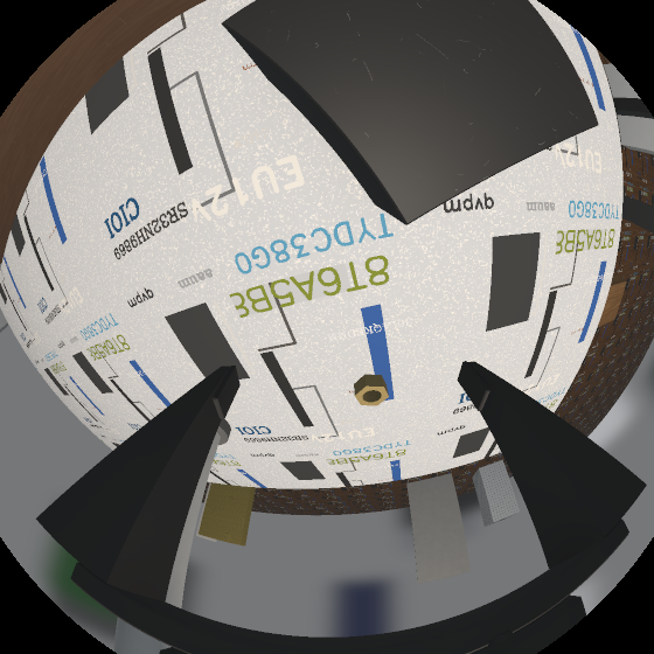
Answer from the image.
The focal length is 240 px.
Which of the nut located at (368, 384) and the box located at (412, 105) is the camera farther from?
Looks like the nut.
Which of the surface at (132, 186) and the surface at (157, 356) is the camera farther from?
Looks like the surface at (157, 356).
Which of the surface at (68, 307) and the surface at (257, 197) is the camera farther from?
Looks like the surface at (68, 307).
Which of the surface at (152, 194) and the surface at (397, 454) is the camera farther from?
Looks like the surface at (397, 454).
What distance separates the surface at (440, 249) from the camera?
Somewhere near 170 mm.
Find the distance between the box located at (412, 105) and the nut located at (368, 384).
I get 225 mm.
